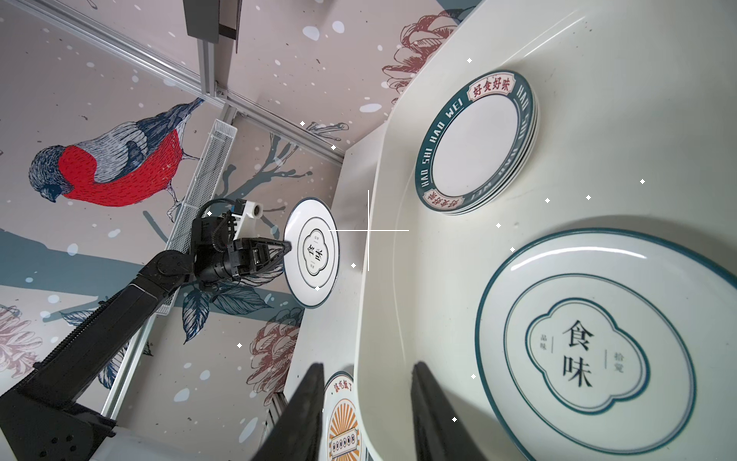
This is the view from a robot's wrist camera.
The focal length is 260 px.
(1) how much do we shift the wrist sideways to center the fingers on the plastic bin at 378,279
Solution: right by 1.9 cm
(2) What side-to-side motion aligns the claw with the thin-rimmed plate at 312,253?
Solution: left by 9.3 cm
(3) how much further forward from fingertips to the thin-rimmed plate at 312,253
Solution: 33.3 cm
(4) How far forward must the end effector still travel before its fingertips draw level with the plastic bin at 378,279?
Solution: 22.7 cm
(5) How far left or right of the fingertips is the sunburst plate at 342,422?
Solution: left by 3.9 cm
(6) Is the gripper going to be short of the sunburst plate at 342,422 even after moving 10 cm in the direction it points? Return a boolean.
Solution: true
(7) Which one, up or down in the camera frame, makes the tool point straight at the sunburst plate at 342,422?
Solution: down
